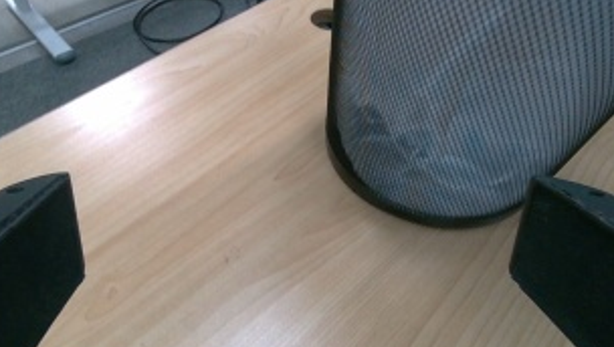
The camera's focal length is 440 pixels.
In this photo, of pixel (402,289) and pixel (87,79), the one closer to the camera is pixel (402,289).
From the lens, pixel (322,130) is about 42 cm away.
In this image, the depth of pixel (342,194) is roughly 37 cm.
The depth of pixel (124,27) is 166 cm.
